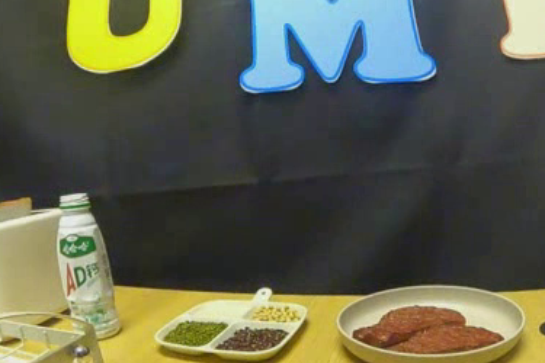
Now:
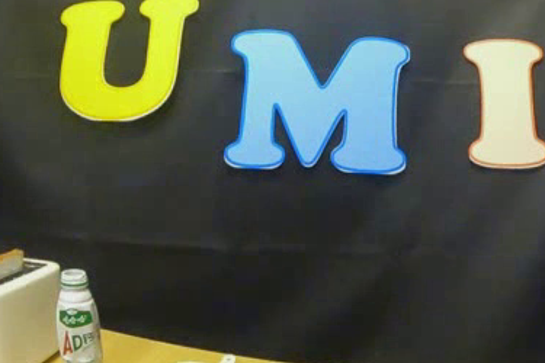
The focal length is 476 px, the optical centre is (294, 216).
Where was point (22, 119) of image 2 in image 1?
[33, 86]
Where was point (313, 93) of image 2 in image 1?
[324, 9]
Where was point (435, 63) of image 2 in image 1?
out of view
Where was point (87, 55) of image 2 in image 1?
[91, 13]
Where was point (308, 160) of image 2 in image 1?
[331, 75]
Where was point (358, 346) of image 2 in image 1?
[416, 267]
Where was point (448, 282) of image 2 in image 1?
[509, 194]
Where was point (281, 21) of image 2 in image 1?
out of view
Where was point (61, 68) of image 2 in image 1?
[67, 30]
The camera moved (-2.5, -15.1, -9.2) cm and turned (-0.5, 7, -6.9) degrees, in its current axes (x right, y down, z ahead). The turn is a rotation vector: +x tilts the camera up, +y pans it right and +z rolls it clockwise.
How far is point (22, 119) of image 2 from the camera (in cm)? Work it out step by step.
Match in image 1: (33, 86)
Lens distortion: too large to triangulate
Depth ≈ 86.1 cm
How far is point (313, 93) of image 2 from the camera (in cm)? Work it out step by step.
Match in image 1: (324, 9)
Lens distortion: too large to triangulate
Depth ≈ 84.2 cm
